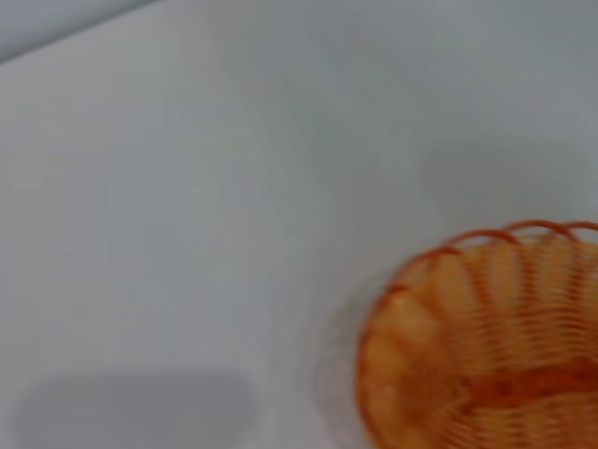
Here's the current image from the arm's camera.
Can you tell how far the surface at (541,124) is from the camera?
39.7 centimeters.
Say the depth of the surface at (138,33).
40.1 centimeters.
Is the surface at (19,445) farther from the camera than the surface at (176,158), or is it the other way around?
The surface at (176,158).
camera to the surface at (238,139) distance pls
37.0 centimeters.
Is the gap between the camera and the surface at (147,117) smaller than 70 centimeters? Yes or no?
Yes.
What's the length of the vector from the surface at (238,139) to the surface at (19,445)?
19.5 centimeters.
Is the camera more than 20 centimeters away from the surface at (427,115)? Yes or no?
Yes.
